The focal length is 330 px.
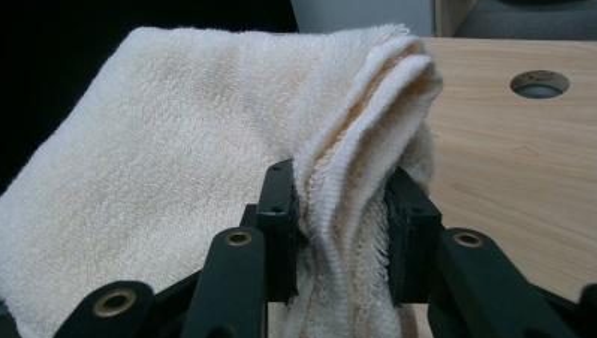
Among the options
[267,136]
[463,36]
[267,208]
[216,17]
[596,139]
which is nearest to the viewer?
[267,208]

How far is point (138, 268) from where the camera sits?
0.313 ft

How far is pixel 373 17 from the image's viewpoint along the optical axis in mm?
1460

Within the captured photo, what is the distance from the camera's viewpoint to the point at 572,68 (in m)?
0.322

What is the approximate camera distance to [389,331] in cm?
7.9

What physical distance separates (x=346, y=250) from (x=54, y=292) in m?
0.090

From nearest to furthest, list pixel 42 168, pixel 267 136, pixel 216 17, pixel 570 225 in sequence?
pixel 267 136, pixel 42 168, pixel 570 225, pixel 216 17

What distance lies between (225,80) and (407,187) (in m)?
0.064

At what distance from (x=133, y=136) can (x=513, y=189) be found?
26.9cm

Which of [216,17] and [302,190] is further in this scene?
[216,17]

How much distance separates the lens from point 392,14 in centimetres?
141.2

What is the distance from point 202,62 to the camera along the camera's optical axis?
105mm

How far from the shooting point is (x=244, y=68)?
0.098m

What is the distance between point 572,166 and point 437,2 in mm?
1297

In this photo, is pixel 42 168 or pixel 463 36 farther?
pixel 463 36

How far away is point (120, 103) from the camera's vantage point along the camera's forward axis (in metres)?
0.114

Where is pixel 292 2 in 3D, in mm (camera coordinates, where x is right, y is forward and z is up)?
(-28, 1574, 815)

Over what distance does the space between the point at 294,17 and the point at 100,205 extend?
5.176 ft

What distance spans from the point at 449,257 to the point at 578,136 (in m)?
0.291

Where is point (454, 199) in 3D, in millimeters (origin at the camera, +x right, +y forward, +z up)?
(128, 263, -25)

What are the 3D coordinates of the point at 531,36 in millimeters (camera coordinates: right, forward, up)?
(964, 1307, 547)

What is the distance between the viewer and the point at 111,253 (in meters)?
0.098

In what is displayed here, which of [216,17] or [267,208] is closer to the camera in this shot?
[267,208]
